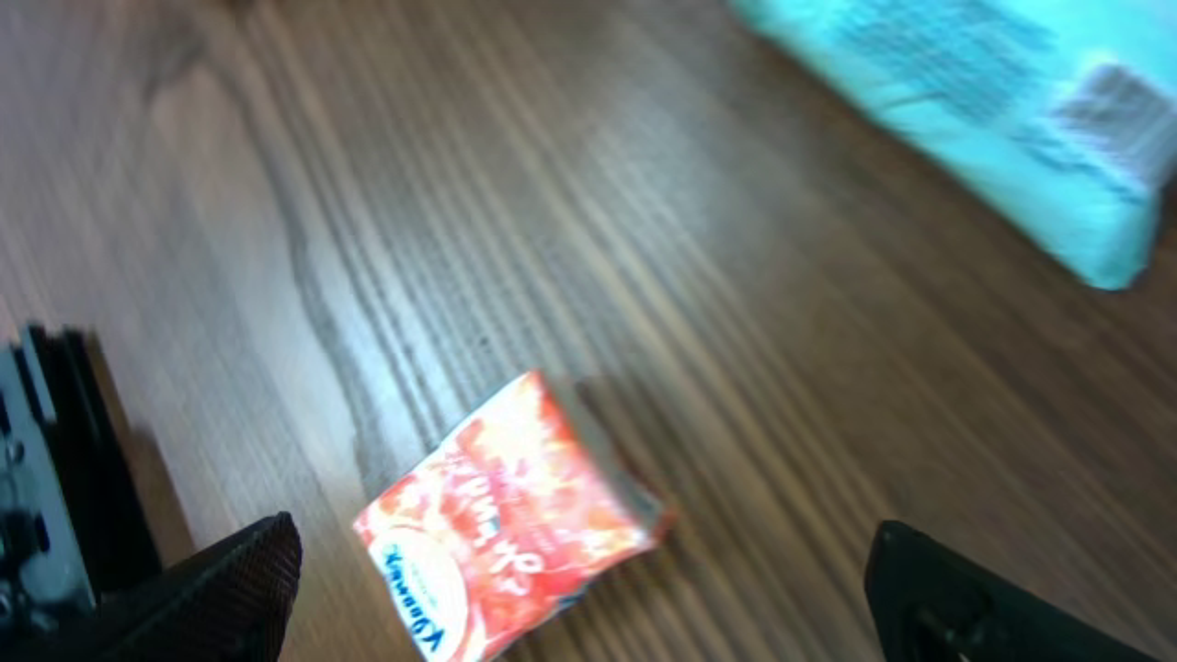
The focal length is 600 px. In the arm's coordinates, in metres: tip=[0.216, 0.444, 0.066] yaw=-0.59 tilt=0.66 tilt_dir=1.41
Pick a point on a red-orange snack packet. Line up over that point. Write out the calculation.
Red-orange snack packet: at (521, 512)
Where the gripper would land: (657, 504)
Error right in the image ≈ -0.031 m
Error up in the image ≈ -0.001 m
Image right, in the arm's axes = (cos(yaw), sin(yaw)) = (cos(-0.59), sin(-0.59)) = (0.831, -0.556)
Image up, in the arm's axes = (-sin(yaw), cos(yaw)) = (0.556, 0.831)
Move = error right * image right + error up * image up = -0.031 * (0.831, -0.556) + (-0.001) * (0.556, 0.831) = (-0.026, 0.016) m
Goal = tip + move = (0.216, 0.444) + (-0.026, 0.016) = (0.190, 0.460) m
Distance to move = sqrt((-0.026)^2 + 0.016^2) = 0.031 m
Lined up already (within 0.02 m)? 0.031 >= 0.02, so no
